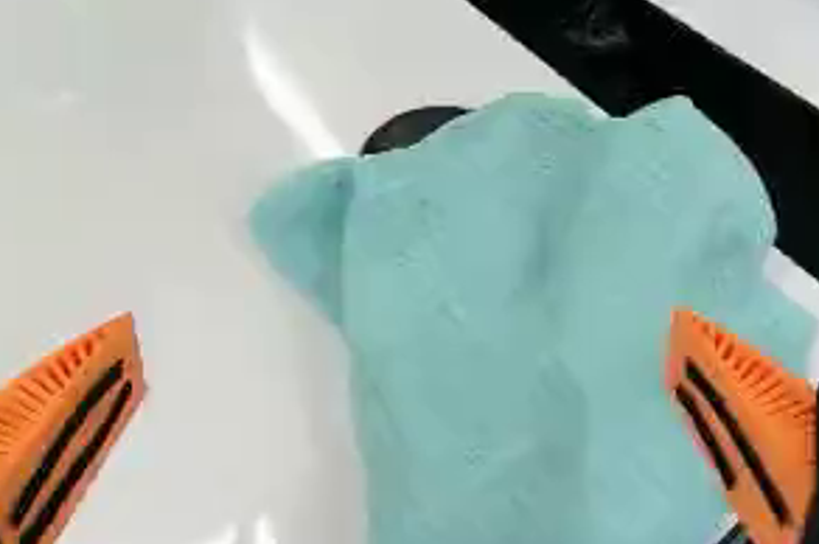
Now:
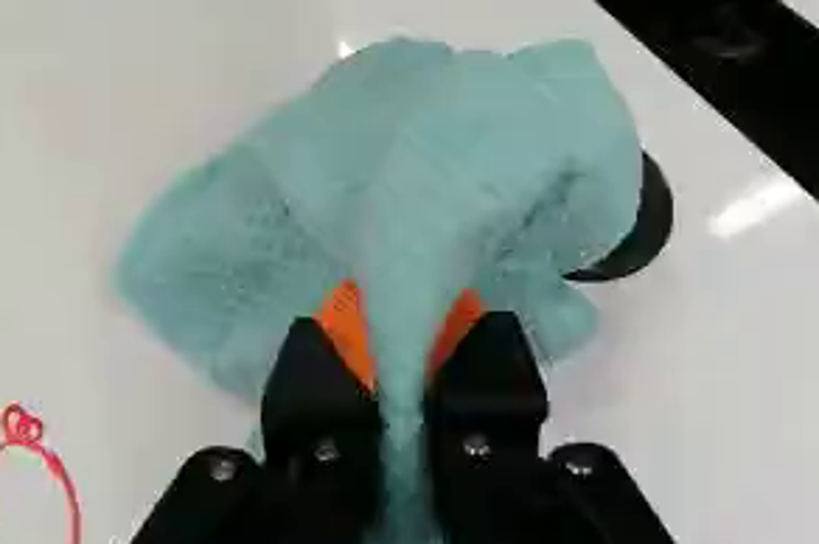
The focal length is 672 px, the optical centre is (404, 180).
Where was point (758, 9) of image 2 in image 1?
[617, 2]
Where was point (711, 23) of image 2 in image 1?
[575, 18]
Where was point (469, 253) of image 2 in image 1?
moved
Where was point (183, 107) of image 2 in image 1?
[73, 120]
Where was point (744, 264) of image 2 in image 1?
hidden
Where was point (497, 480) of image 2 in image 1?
on the gripper
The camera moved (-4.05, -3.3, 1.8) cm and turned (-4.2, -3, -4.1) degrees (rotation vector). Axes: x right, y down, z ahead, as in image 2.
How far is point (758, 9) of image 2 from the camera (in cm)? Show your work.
In image 1: (617, 2)
Lens distortion: small
Corrected for the turn = (617, 2) rotated by (4.2, 3, 4.1) degrees = (676, -38)
Shift in x = 676 - 758 = -82 px
Pixels from centre = 676 - 404 = 272 px
Depth = (focal length * move right - pixels from centre * move ahead) / shift = (672 * (-4.05) - 272 * 1.8) / (-82) = (-2721.6 - 489.6) / (-82) = -3211.2 / (-82) = 39.2 cm
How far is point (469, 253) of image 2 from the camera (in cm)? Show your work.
In image 1: it moved, so can't triangulate
Estimated depth: about 16.7 cm
